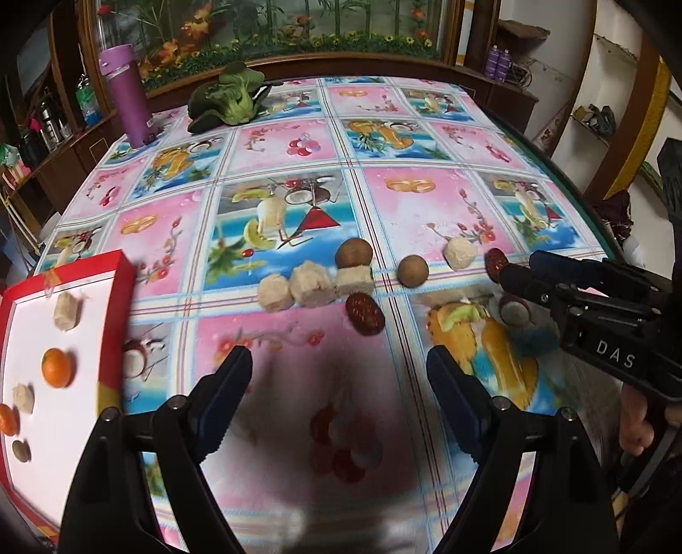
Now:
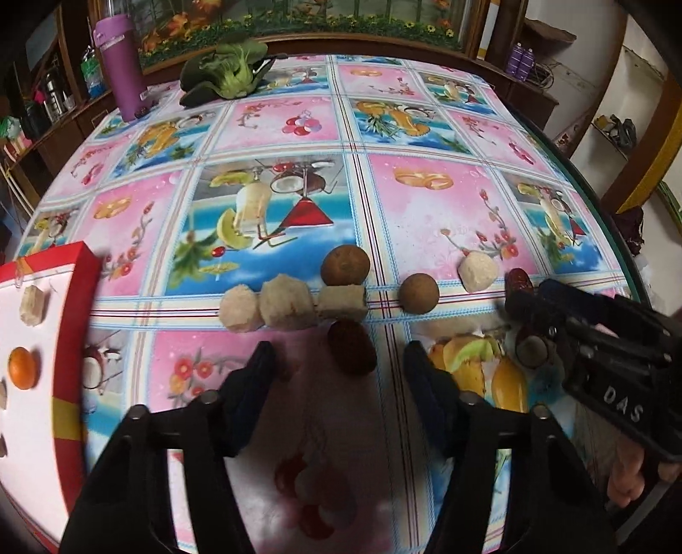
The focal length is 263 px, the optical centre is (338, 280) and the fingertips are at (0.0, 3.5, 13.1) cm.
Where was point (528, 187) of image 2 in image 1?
[504, 182]
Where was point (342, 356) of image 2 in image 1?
[358, 321]
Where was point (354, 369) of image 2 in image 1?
[368, 330]
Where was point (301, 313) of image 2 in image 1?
[325, 287]
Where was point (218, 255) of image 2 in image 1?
[247, 255]
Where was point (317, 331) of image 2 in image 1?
[336, 304]
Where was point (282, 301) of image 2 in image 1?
[310, 280]
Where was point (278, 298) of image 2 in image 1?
[307, 278]
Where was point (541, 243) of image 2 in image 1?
[516, 229]
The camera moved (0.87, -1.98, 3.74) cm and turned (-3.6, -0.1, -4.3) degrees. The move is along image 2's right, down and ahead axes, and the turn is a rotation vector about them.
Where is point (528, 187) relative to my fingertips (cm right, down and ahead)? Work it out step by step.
In image 1: (504, 182)
Lens distortion: too large to triangulate
Depth ≈ 21.2 cm
Right of the camera ≈ 20.3 cm
Down from the camera ≈ -10.0 cm
From the fingertips = (right, down, depth) - fingertips = (20.3, -10.0, 21.2) - (0.0, 3.5, 13.1) = (20.3, -13.5, 8.1) cm
Between the fingers? no
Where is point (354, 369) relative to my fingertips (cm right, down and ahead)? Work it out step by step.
In image 1: (368, 330)
Lens distortion: small
Corrected for the turn = (368, 330) rotated by (3.6, 0.1, 4.3) degrees = (365, 315)
Disparity in y = 315 - 369 = -54 px
Pixels from centre = 315 - 280 = 35 px
Depth = (focal length × move down - pixels from centre × move ahead) / disparity = (263 × (-1.98) - 35 × 3.74) / (-54) = (-520.74 - 130.9) / (-54) = -651.64 / (-54) = 12.1 cm
Right of the camera ≈ 0.8 cm
Down from the camera ≈ 4.3 cm
From the fingertips = (right, down, depth) - fingertips = (0.8, 4.3, 12.1) - (0.0, 3.5, 13.1) = (0.8, 0.8, -1.0) cm
Between the fingers? yes
